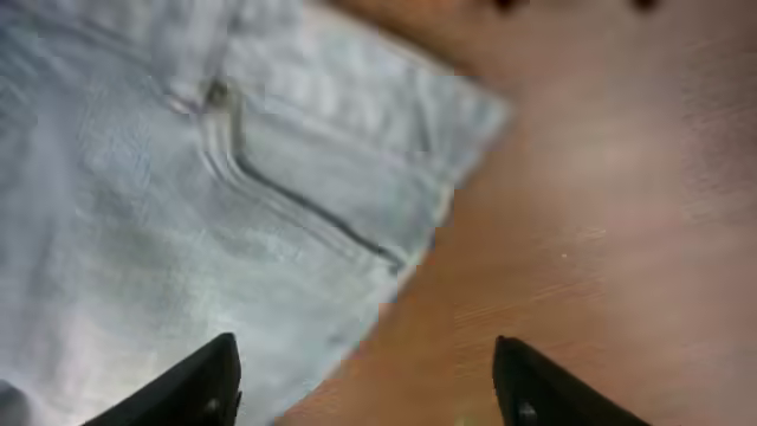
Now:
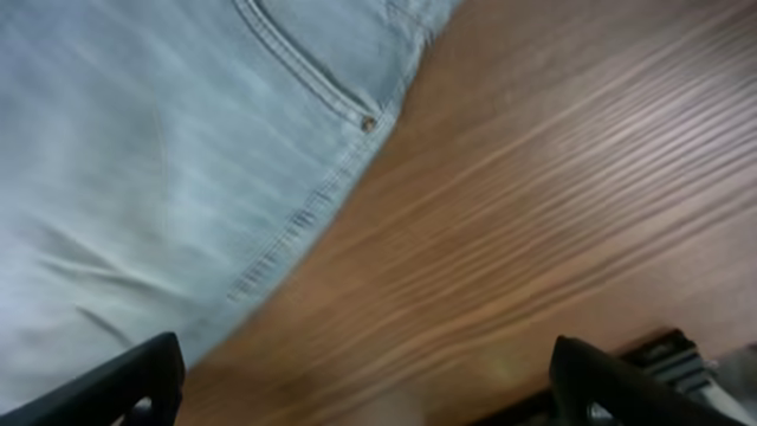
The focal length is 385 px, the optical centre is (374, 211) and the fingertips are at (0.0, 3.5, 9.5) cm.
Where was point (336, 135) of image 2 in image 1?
[366, 282]
